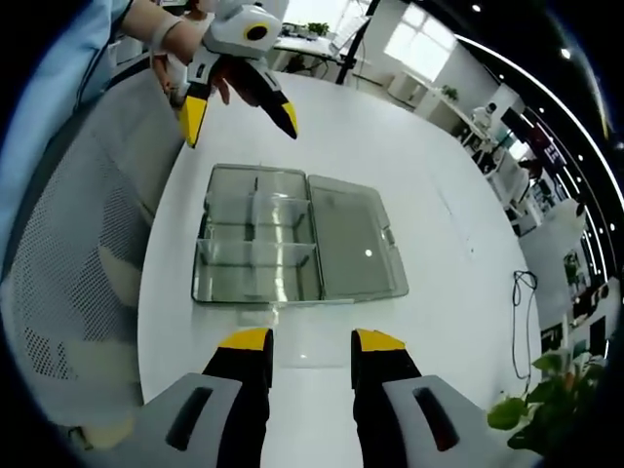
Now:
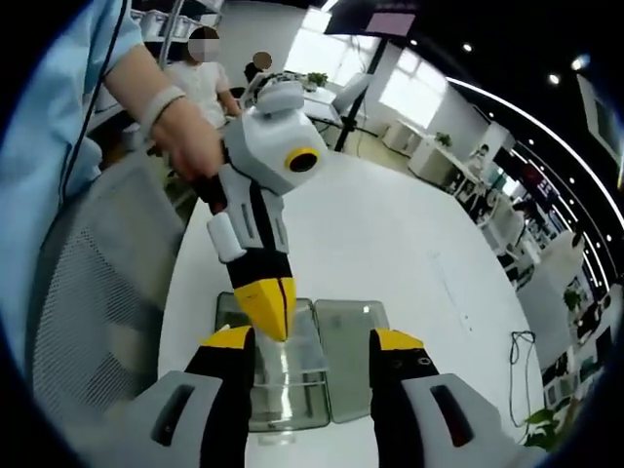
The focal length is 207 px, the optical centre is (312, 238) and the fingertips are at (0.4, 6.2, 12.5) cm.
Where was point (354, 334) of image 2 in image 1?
[349, 218]
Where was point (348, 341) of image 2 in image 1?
[343, 224]
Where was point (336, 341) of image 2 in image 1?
[331, 221]
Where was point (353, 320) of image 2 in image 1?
[348, 203]
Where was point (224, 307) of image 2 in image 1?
[218, 181]
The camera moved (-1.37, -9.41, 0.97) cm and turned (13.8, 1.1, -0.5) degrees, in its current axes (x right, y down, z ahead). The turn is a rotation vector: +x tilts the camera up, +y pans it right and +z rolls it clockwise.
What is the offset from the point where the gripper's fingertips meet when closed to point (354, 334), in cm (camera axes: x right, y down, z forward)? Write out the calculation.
Same point in image 1: (349, 218)
Lens distortion: too large to triangulate
Depth ≈ 25.3 cm
Right of the camera ≈ 5.6 cm
Down from the camera ≈ 13.0 cm
From the fingertips = (right, down, depth) − fingertips = (5.6, 13.0, 25.3) − (0.4, 6.2, 12.5) = (5.2, 6.8, 12.8) cm
Between the fingers? no
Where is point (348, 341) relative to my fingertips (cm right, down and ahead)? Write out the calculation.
Same point in image 1: (343, 224)
Lens distortion: too large to triangulate
Depth ≈ 24.4 cm
Right of the camera ≈ 4.7 cm
Down from the camera ≈ 13.6 cm
From the fingertips = (right, down, depth) − fingertips = (4.7, 13.6, 24.4) − (0.4, 6.2, 12.5) = (4.3, 7.4, 11.9) cm
Between the fingers? no
